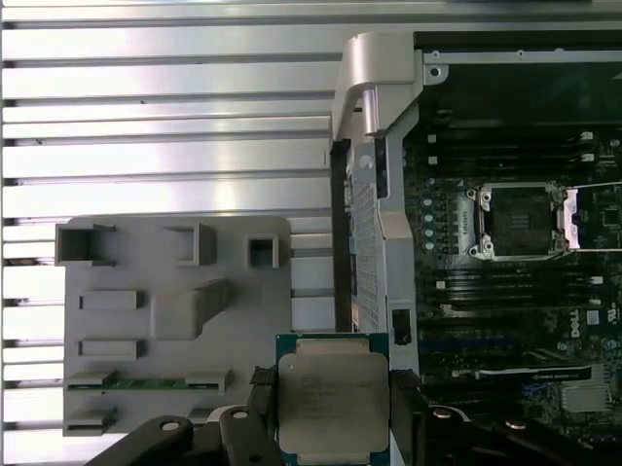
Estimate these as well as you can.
Measured from the camera, the dark socket near <516, 222> is 367 millimeters away.
Measured from the camera, the surface at <63, 448> is 368 millimeters away.
Measured from the camera, the cpu near <332, 404> is 142 millimeters away.
Measured from the camera, the surface at <593, 317> is 367 millimeters away.
Measured from the camera, the surface at <556, 157> is 371 millimeters away.
Measured from the camera, the surface at <486, 114> is 340 millimeters away.
Out of the surface at <384, 66> and the surface at <197, 140>, the one further from the camera is the surface at <197, 140>.
